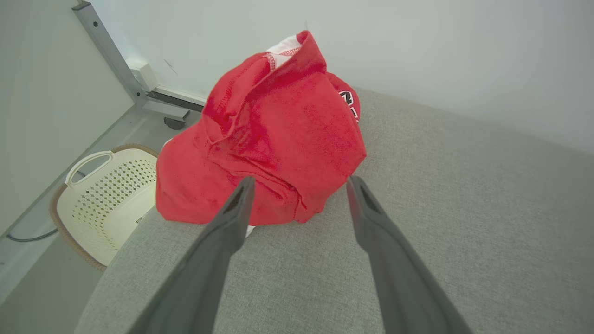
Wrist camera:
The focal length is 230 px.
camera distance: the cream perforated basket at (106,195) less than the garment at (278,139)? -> No
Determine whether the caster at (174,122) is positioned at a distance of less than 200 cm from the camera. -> Yes
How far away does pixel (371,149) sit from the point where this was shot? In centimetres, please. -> 31.6
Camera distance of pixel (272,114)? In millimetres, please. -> 192
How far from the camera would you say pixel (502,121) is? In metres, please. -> 0.487
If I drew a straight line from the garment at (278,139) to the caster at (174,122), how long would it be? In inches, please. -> 34.2
